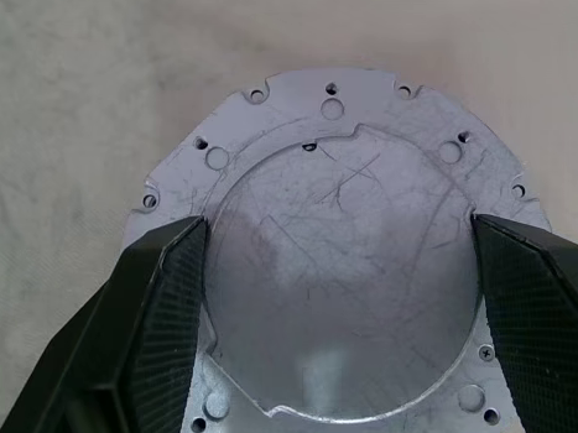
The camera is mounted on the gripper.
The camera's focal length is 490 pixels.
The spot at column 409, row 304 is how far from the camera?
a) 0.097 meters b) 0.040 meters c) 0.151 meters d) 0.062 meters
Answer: a
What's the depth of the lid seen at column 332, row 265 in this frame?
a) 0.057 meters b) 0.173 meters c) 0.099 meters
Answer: c
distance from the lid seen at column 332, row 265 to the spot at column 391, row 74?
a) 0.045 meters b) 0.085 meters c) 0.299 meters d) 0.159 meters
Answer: a
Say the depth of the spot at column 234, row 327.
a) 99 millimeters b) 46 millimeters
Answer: a
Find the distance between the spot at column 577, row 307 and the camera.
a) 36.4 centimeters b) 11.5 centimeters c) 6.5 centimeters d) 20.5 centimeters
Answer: c
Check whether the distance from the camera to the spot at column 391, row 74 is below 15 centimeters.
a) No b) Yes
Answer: b
